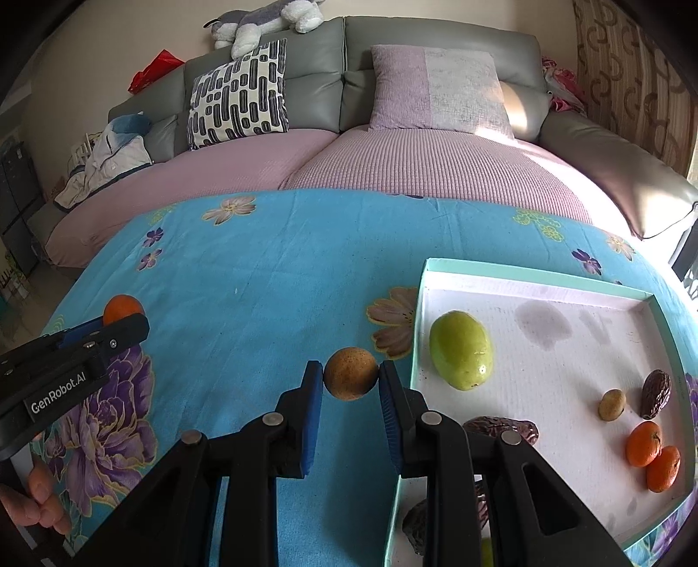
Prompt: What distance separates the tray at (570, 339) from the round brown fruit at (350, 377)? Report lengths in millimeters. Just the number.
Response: 195

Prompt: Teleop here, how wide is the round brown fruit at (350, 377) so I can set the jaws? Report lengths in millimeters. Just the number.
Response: 27

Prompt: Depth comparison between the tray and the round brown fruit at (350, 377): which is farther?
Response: tray

